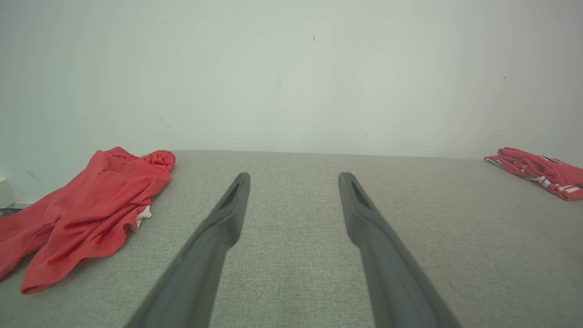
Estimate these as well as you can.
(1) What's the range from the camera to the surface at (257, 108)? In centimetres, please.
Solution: 60.1
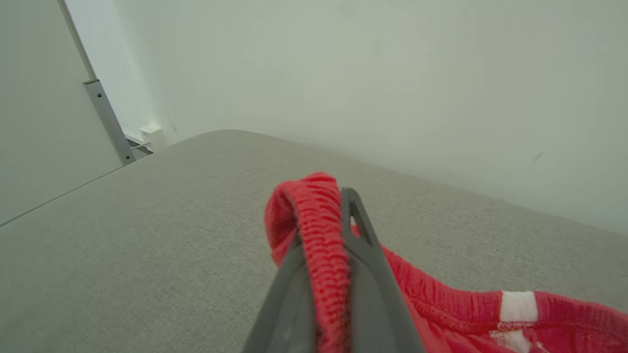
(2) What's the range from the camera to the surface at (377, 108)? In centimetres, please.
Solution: 55.3
